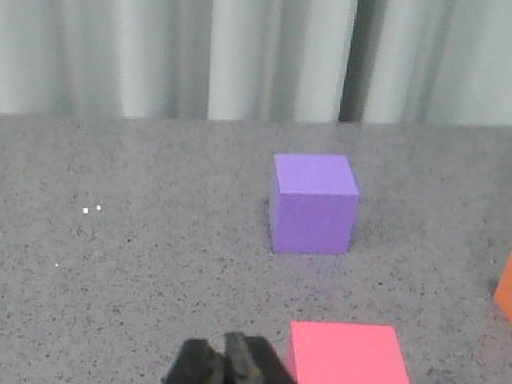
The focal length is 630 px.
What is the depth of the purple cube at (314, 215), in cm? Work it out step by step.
Real span ≈ 8.1 cm
Edge pixels: (314, 154), (314, 252)
Span in pixels = 252 − 154 = 98 px
Distance = focal length × real span ÷ span in pixels = 630 × 8.1 ÷ 98 = 52.1 cm
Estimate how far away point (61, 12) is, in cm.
65.8
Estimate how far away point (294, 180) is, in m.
0.494
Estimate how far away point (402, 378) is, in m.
0.338
